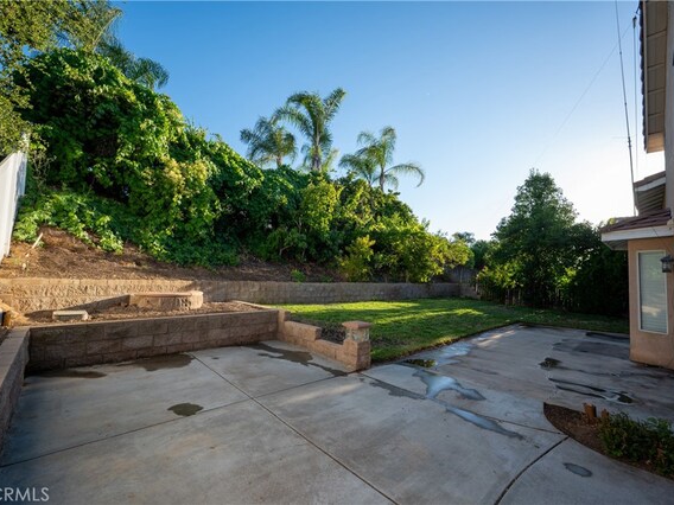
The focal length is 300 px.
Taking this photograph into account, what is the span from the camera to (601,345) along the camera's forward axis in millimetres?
7689

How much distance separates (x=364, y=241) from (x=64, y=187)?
1155 centimetres

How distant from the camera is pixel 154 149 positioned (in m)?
10.6

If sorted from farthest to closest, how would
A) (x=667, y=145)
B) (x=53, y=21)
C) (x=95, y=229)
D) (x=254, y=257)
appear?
(x=254, y=257) → (x=95, y=229) → (x=667, y=145) → (x=53, y=21)

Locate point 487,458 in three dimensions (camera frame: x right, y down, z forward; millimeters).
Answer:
(1386, 1894, 2766)

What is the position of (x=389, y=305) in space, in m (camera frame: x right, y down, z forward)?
(2.49, 2.46, 14.15)

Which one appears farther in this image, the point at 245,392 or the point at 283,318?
the point at 283,318

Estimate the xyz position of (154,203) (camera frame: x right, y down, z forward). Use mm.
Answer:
(-6308, -1717, 10714)

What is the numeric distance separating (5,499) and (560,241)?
17.1 metres

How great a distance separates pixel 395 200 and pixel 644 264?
16678 millimetres

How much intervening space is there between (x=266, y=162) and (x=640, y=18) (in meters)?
18.0

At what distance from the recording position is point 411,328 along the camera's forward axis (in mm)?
8561

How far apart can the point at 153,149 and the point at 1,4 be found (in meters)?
6.77

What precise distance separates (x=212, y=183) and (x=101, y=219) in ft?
14.1

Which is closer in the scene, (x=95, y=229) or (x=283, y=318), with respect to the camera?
(x=283, y=318)

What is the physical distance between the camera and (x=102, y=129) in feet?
33.5

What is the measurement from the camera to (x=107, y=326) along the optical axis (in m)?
5.12

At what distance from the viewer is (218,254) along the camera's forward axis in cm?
1232

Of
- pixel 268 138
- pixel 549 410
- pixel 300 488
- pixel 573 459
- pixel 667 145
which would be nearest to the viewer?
pixel 300 488

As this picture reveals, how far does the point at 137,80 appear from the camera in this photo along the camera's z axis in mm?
15387

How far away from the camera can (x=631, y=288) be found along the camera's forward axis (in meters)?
6.33

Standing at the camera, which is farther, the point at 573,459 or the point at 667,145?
the point at 667,145

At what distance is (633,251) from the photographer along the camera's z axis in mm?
6234
